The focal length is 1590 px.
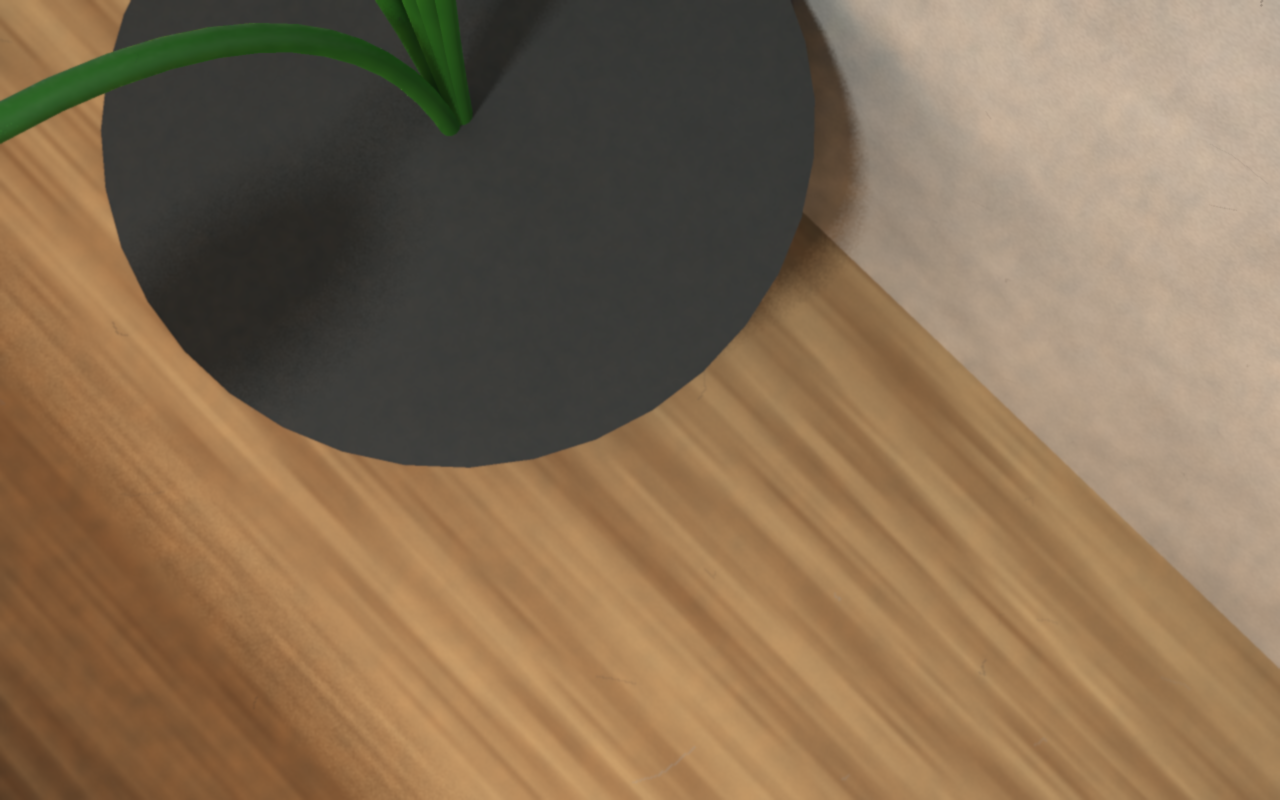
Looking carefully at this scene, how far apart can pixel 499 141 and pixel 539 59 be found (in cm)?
1.8

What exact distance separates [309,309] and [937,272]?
0.522ft

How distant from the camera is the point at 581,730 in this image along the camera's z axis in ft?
1.316

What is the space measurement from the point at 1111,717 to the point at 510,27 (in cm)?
23.1

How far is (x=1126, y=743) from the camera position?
402 mm

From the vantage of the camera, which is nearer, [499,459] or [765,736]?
[499,459]

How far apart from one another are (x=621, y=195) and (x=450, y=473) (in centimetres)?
13.5

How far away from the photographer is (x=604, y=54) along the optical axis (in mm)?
305

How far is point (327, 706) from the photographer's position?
1.318ft

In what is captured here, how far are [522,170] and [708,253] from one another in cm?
3.9

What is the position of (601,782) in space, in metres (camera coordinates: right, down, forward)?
(-0.010, 0.096, 0.399)

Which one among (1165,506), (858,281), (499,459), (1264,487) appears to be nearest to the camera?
(499,459)

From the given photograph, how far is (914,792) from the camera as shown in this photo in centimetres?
39.9

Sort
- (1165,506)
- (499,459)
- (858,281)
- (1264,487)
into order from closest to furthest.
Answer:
(499,459)
(1264,487)
(1165,506)
(858,281)

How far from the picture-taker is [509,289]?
0.296 m

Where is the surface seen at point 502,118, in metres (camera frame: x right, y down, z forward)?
(-0.026, -0.053, 0.303)

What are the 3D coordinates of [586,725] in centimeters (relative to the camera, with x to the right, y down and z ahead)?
(-1.3, 8.2, 40.1)

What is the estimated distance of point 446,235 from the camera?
0.978 ft

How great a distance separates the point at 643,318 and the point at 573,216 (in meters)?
0.024

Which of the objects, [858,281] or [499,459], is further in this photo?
[858,281]

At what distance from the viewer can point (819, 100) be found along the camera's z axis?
1.174ft

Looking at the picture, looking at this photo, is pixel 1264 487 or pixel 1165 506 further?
pixel 1165 506

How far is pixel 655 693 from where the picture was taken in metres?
0.403
